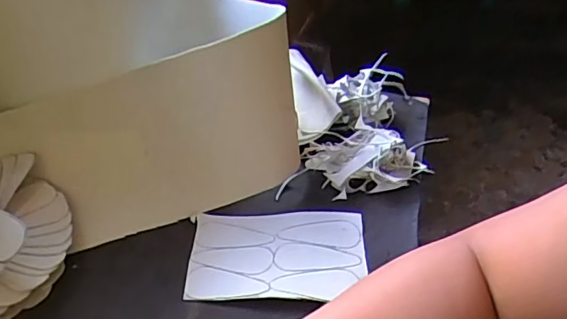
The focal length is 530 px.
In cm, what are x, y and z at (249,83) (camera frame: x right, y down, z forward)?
(-3.1, -6.7, 46.7)

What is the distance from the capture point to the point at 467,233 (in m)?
0.402

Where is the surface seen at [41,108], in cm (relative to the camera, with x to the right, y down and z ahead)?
(-21.6, -4.6, 47.0)

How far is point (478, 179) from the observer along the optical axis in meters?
1.174

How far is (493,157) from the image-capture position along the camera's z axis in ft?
4.031

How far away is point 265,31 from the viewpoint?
1.537ft

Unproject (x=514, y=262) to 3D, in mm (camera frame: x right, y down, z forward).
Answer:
(154, 69, 350)

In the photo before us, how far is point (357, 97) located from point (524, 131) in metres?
0.930

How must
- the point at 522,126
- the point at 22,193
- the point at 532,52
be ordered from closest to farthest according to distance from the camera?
1. the point at 22,193
2. the point at 522,126
3. the point at 532,52

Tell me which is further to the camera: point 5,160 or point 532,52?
point 532,52

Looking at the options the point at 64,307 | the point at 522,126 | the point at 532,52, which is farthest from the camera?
the point at 532,52

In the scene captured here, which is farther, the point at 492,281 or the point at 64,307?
the point at 64,307

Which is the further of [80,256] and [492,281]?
[80,256]

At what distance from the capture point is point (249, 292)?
41.7 cm

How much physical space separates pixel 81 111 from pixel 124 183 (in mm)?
84

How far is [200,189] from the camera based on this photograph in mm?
542

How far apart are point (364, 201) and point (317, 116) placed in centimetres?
10.9

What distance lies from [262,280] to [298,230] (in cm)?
6.4

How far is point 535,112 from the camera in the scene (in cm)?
139.8

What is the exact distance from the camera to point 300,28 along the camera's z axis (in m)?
1.772

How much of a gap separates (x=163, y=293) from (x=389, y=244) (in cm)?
19.4

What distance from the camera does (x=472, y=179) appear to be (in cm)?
117.2

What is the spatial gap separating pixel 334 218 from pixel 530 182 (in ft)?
2.793
